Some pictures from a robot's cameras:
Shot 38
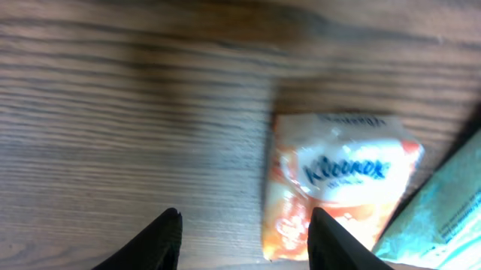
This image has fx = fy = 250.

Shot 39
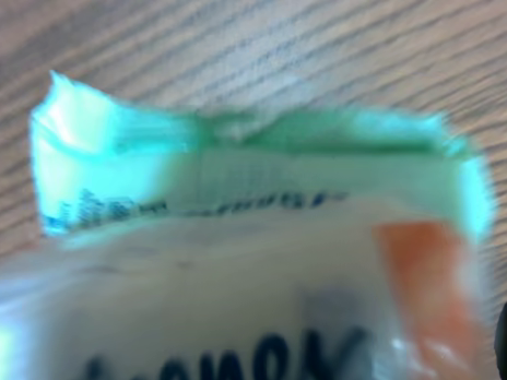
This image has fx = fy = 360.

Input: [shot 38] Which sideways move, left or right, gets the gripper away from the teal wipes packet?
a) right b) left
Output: b) left
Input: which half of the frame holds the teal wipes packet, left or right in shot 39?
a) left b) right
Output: a) left
